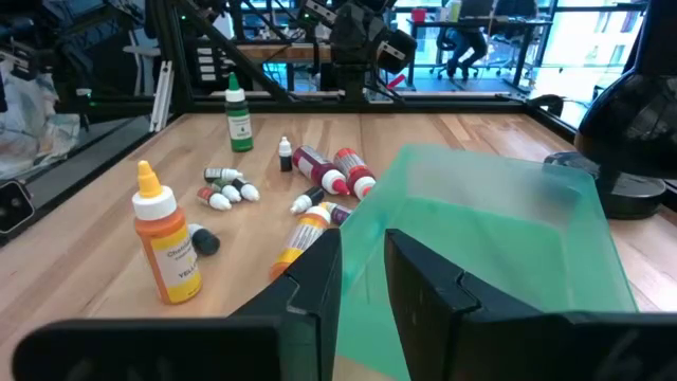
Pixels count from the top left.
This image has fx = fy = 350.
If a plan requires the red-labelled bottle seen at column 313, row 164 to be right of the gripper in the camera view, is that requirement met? no
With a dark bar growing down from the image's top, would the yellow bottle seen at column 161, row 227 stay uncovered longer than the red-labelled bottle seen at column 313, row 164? yes
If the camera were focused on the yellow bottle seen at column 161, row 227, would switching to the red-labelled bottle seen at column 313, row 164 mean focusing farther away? yes
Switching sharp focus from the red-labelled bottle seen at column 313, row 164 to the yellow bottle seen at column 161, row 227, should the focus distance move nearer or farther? nearer
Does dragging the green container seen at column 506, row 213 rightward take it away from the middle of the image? yes
